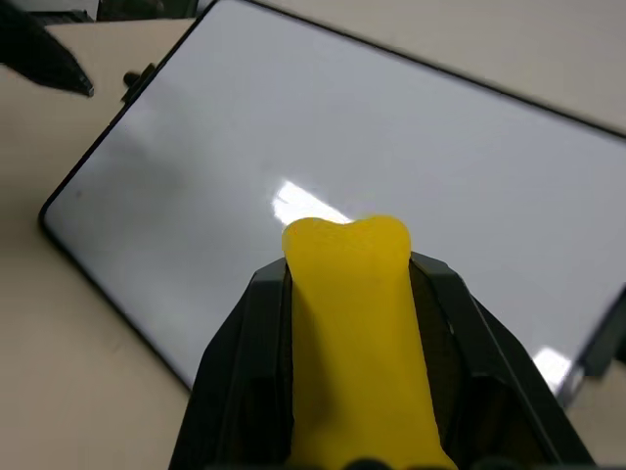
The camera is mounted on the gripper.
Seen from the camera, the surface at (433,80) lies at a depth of 190 mm.
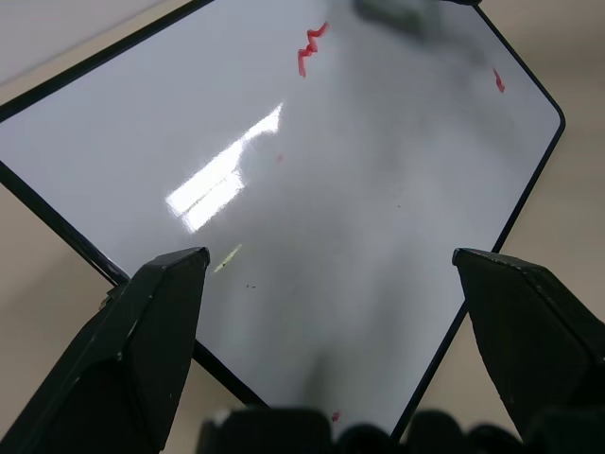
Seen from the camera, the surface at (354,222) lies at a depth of 173 mm.
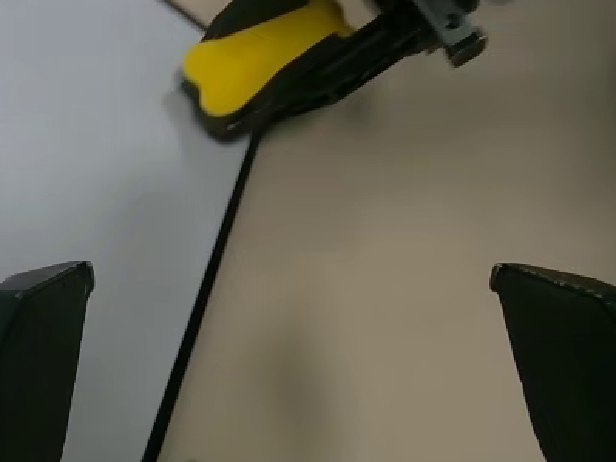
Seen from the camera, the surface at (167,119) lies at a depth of 223 mm.
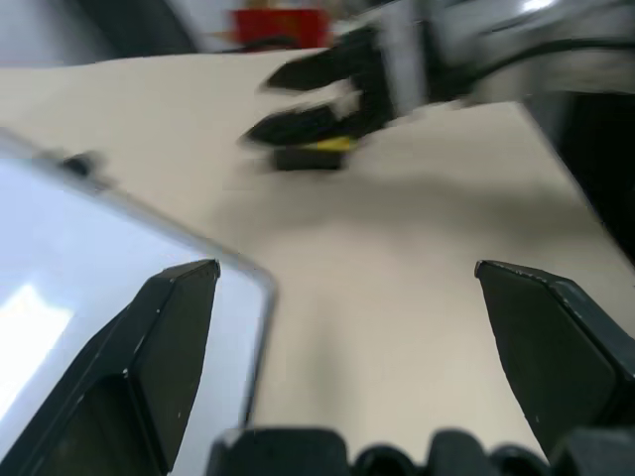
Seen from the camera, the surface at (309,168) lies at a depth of 329 mm.
